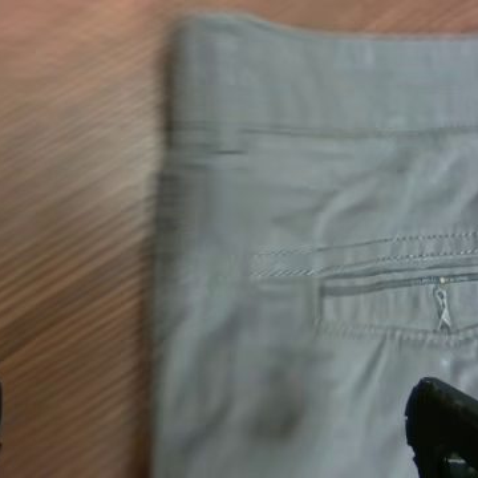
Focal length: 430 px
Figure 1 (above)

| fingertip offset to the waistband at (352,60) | Right 64 mm; up 60 mm; forward 133 mm. |
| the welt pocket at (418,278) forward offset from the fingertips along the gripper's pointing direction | 92 mm. |
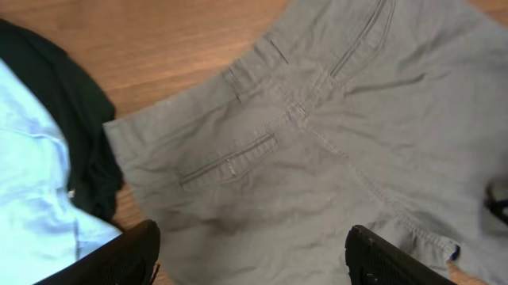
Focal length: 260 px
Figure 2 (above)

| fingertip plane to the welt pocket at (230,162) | 214 mm. |
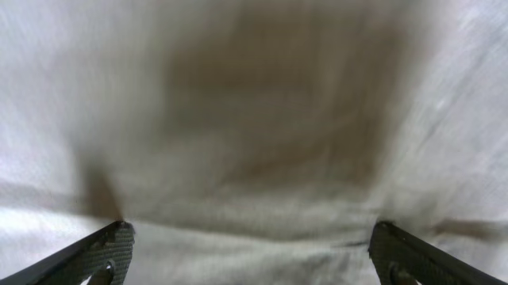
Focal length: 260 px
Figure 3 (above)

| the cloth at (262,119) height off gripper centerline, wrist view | Up 43 mm. |
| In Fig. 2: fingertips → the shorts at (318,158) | 257 mm. |
